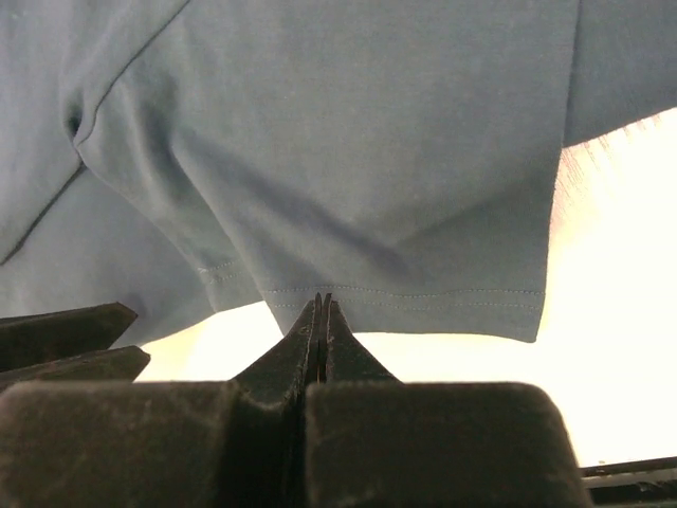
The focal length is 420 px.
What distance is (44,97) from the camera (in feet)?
0.688

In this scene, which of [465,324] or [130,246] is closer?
[465,324]

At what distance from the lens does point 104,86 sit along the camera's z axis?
0.621 feet

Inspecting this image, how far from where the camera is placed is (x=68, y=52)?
193 mm

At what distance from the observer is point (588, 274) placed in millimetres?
156

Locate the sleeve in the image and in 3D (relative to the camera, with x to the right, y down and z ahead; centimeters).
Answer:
[423,243], at (3.3, -0.5, 16.6)

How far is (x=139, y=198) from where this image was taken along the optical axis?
0.200 meters

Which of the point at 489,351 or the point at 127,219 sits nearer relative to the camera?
the point at 489,351

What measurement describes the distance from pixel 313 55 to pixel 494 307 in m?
0.123

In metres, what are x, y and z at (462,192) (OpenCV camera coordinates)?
(0.044, -0.023, 0.150)

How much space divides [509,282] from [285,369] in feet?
0.374

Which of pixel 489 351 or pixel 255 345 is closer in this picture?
pixel 489 351

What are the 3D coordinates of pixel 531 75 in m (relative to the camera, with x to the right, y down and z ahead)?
(0.062, -0.059, 0.134)

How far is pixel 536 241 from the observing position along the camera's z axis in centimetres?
15.7

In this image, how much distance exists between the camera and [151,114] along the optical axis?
18.7 centimetres

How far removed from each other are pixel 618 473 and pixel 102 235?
0.962ft

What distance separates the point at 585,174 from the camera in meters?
0.142

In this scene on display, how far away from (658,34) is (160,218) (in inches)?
8.01
